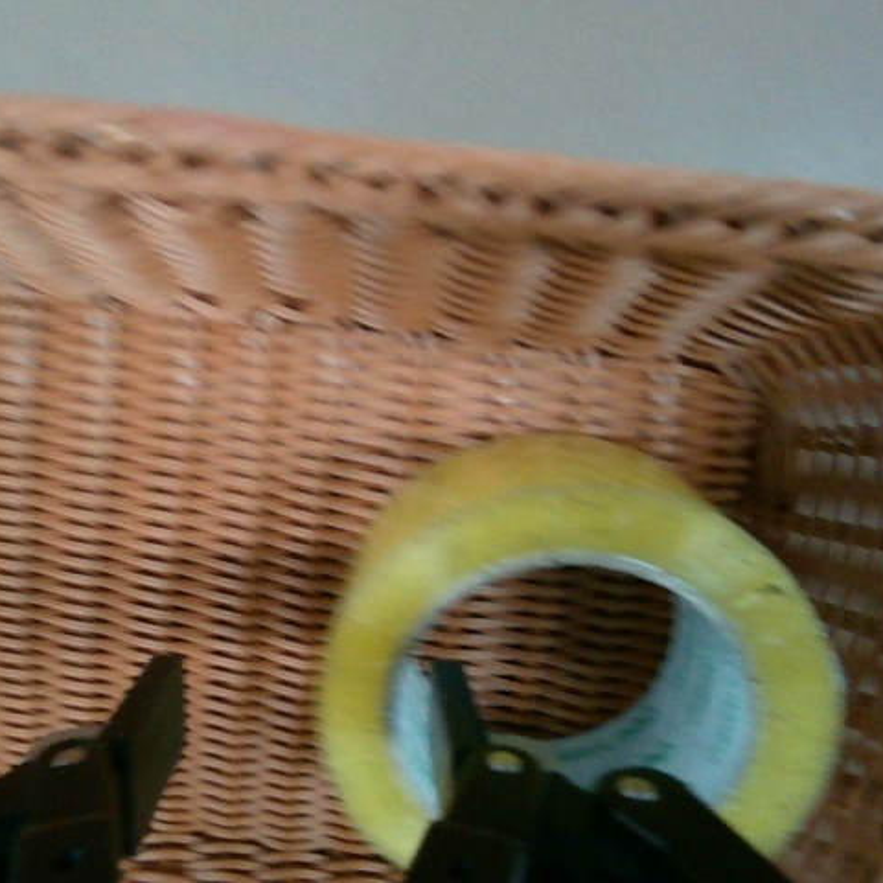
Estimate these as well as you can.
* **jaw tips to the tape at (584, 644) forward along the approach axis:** 4.7 cm.
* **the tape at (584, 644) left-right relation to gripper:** Right.
